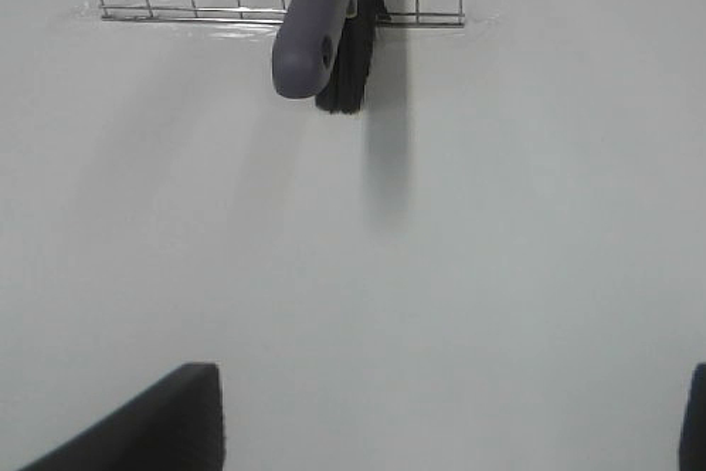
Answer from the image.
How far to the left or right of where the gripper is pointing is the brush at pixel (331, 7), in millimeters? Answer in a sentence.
Measured sideways from the fingers, the position of the brush at pixel (331, 7) is 60 mm to the left.
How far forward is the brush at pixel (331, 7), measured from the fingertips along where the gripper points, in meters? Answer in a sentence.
The forward distance from the fingertips along the approach axis to the brush at pixel (331, 7) is 0.303 m.
